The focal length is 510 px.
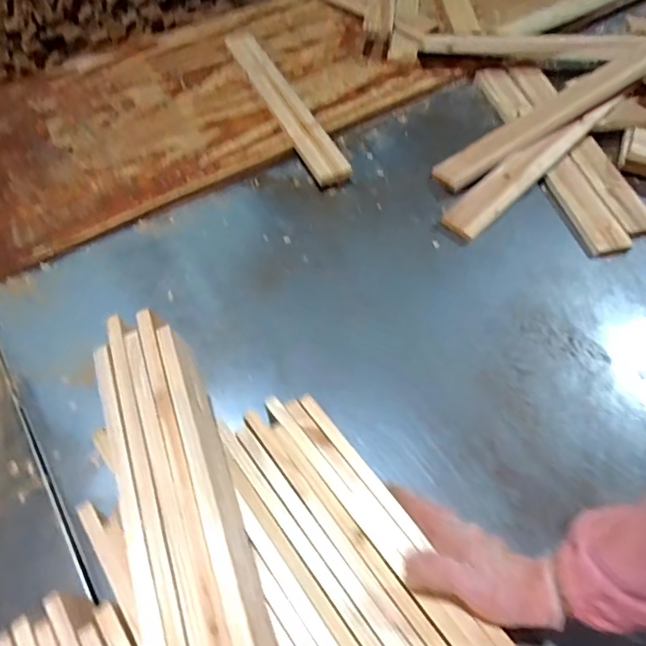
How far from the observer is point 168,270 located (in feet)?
2.439

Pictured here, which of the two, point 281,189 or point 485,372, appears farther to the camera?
point 281,189

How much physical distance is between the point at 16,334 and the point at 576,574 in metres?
0.687

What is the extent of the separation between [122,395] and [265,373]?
21.0 cm

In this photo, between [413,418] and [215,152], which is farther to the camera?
[215,152]

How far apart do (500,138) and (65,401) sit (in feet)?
2.487

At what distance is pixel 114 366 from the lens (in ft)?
1.614

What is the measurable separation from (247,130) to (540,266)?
0.539 m

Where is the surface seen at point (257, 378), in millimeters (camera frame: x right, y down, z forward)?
(-84, 70, 648)

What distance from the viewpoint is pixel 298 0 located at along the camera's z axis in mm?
1204

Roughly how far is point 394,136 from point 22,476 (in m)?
0.775

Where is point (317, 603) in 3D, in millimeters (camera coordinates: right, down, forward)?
(-5, 252, 456)

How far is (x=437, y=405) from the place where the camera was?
2.064 ft

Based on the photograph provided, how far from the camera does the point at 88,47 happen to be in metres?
1.744

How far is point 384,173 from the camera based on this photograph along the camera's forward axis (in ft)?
2.822

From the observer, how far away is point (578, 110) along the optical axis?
2.723ft

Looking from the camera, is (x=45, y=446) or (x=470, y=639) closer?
(x=470, y=639)

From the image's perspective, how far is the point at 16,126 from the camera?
2.967 ft

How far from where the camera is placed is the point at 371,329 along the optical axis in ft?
2.277

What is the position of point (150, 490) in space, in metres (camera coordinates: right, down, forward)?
(-0.149, 0.145, 0.437)

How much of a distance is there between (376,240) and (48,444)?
20.33 inches

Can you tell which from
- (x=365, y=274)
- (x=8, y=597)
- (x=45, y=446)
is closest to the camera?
(x=8, y=597)

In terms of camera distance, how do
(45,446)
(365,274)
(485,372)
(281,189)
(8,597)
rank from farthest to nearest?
(281,189), (365,274), (485,372), (45,446), (8,597)
